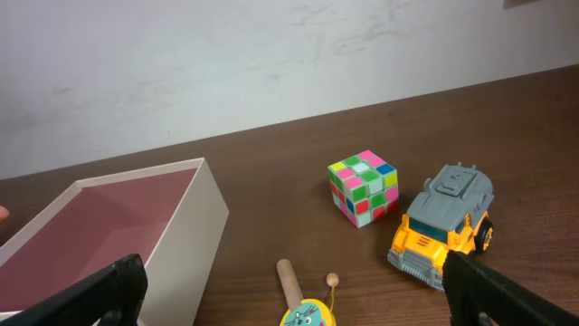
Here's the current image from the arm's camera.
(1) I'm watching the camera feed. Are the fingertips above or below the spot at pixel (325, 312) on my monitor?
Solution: above
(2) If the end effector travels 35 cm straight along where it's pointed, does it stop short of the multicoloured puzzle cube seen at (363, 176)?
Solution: no
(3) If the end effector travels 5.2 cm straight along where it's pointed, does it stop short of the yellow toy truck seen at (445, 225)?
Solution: yes
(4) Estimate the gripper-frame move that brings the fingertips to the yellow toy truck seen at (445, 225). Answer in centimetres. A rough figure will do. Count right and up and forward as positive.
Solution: [12, -7, 11]
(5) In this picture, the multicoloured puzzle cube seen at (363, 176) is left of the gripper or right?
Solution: right
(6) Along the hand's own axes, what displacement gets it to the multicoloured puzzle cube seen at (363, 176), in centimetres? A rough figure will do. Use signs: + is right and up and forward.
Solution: [8, -7, 21]
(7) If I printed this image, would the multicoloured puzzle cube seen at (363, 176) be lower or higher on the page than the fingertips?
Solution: higher
